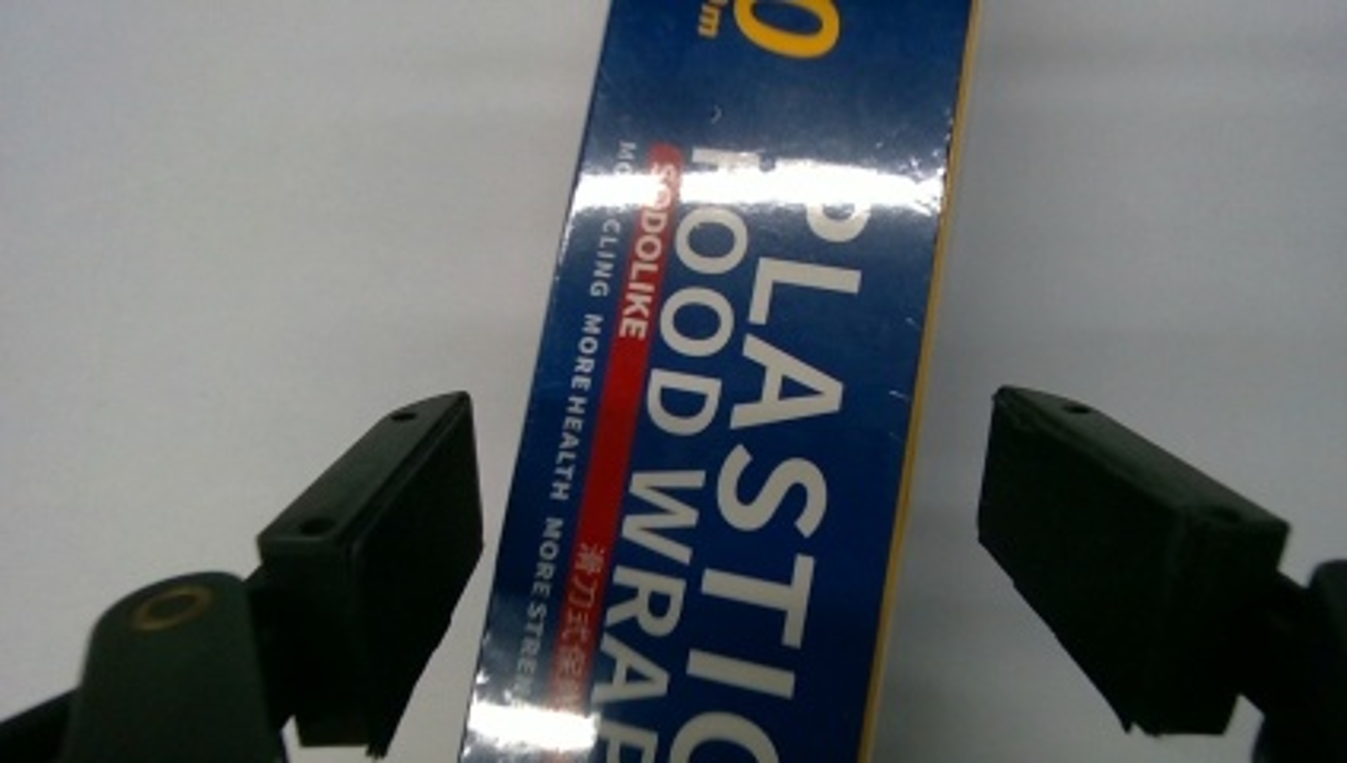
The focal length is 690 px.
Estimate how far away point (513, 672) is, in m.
0.097
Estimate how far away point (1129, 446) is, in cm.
7.6
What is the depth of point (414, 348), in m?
0.160
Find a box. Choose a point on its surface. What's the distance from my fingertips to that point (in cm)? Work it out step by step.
Where the fingertips would meet: pixel (726, 421), depth ≈ 11.2 cm
Box: pixel (703, 532), depth ≈ 9.6 cm
Ahead = object depth - fingertip depth = 9.6 - 11.2 = -1.6 cm
Right of the fingertips ≈ -0.4 cm
Down from the fingertips ≈ 1.4 cm
Distance = sqrt(ahead^2 + right^2 + down^2) = sqrt((-1.6)^2 + (-0.4)^2 + 1.4^2) = 2.2 cm
